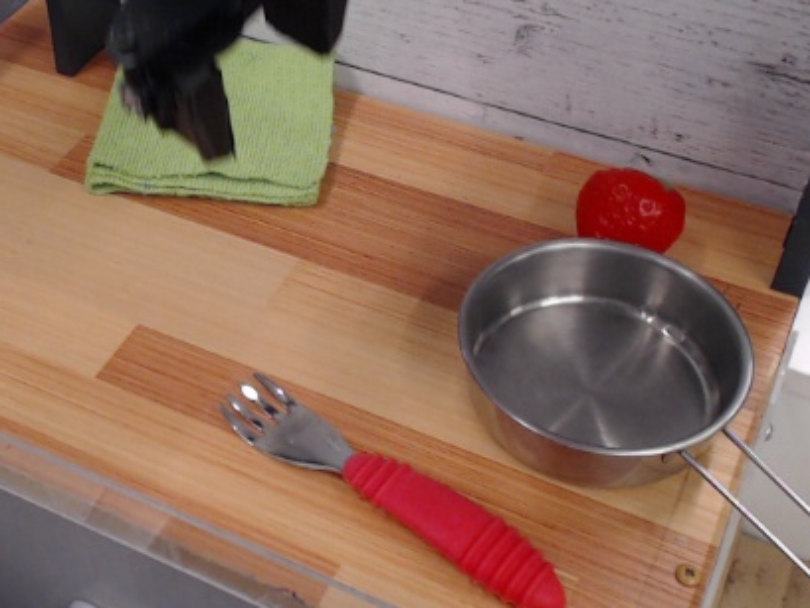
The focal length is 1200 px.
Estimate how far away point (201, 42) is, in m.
0.355
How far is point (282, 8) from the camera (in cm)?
40.9
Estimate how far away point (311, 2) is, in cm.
39.4
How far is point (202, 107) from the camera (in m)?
0.356
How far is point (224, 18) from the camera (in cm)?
35.9
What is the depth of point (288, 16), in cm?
41.0
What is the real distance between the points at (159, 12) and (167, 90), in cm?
2.5
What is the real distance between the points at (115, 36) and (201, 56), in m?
0.029
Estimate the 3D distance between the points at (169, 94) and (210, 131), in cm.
2.1
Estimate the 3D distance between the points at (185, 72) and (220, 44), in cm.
2.4
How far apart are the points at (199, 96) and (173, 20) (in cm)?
2.4
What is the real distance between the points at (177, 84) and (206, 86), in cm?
0.9
